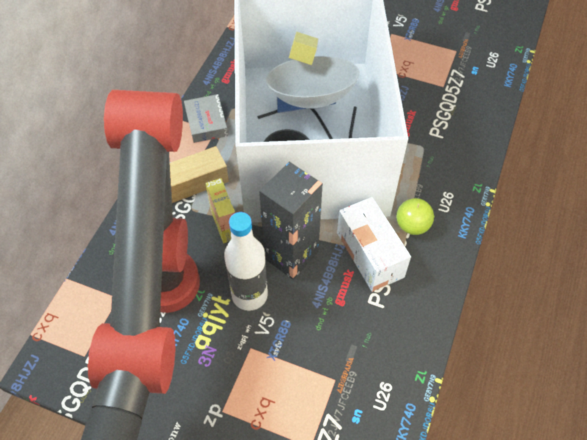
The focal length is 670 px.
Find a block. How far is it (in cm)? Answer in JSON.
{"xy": [304, 48], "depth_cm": 119.8}
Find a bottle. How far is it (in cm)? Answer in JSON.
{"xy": [246, 265], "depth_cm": 97.8}
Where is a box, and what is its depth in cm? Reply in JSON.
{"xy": [220, 207], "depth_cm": 110.4}
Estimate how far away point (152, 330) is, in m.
0.826
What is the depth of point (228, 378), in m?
1.043
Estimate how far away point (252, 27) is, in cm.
129.5
